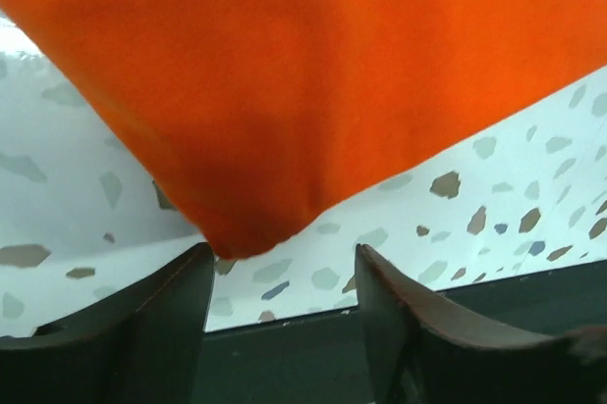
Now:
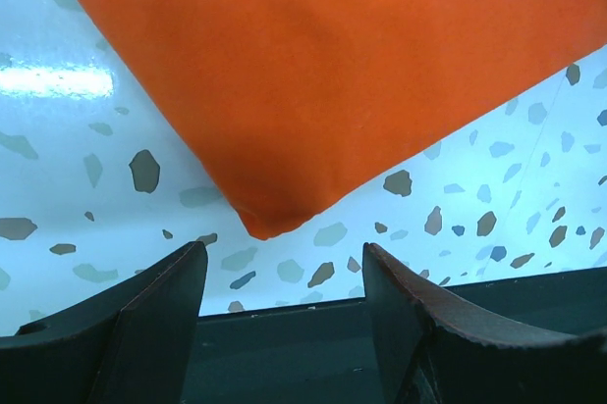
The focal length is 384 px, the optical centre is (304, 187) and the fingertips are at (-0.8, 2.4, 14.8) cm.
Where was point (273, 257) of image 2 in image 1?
[308, 266]
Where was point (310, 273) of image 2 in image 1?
[346, 279]
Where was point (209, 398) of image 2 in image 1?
[238, 401]
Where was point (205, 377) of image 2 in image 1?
[235, 383]
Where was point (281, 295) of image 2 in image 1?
[314, 302]
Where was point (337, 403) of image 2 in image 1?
[364, 395]
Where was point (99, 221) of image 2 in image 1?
[121, 242]
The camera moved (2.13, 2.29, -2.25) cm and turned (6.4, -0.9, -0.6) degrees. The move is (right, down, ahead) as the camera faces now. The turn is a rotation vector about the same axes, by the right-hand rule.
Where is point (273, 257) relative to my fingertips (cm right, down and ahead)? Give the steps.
Same point in image 1: (308, 266)
Lens distortion: small
Without the rotation = (308, 266) rotated by (-6.4, 0.9, 0.6) degrees = (313, 312)
Parallax in y = 312 − 257 = 55 px
Pixels from centre = 312 − 187 = 125 px
Depth = (focal length × move down − pixels from centre × move ahead) / parallax = (384 × 2.29 − 125 × (-2.25)) / 55 = (879.36 − (-281.25)) / 55 = 1160.61 / 55 = 21.1 cm
Right of the camera = (x − centre x) × depth / focal length = (273 − 304) × 21.1 / 384 = -1.7 cm
Down from the camera = (y − centre y) × depth / focal length = (257 − 187) × 21.1 / 384 = 3.8 cm
From the fingertips = (right, down, depth) − fingertips = (-1.7, 3.8, 21.1) − (-0.8, 2.4, 14.8) = (-0.9, 1.4, 6.3) cm
Between the fingers? no
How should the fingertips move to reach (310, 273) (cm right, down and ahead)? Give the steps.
Same point in image 1: (346, 279)
Lens distortion: small
Without the rotation = (346, 279) rotated by (-6.4, 0.9, 0.6) degrees = (352, 327)
Parallax in y = 327 − 273 = 54 px
Pixels from centre = 327 − 187 = 140 px
Depth = (focal length × move down − pixels from centre × move ahead) / parallax = (384 × 2.29 − 140 × (-2.25)) / 54 = (879.36 − (-315)) / 54 = 1194.36 / 54 = 22.1 cm
Right of the camera = (x − centre x) × depth / focal length = (310 − 304) × 22.1 / 384 = 0.3 cm
Down from the camera = (y − centre y) × depth / focal length = (273 − 187) × 22.1 / 384 = 4.9 cm
From the fingertips = (right, down, depth) − fingertips = (0.3, 4.9, 22.1) − (-0.8, 2.4, 14.8) = (1.1, 2.5, 7.3) cm
Between the fingers? no
